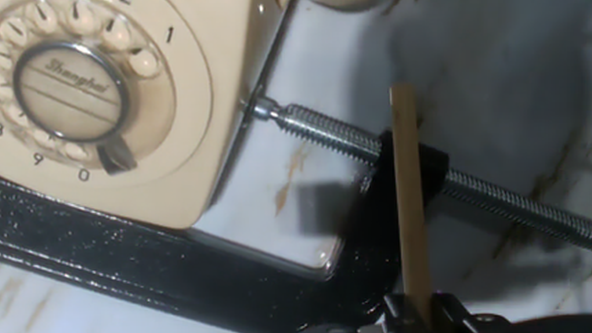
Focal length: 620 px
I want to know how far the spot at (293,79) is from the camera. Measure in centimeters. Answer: Looks like 34.8 centimeters.
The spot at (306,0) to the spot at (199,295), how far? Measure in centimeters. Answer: They're about 17.3 centimeters apart.
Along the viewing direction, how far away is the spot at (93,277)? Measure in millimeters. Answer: Its depth is about 341 millimeters.
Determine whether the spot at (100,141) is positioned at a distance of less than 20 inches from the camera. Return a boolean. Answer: true
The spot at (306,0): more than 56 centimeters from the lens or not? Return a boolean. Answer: false
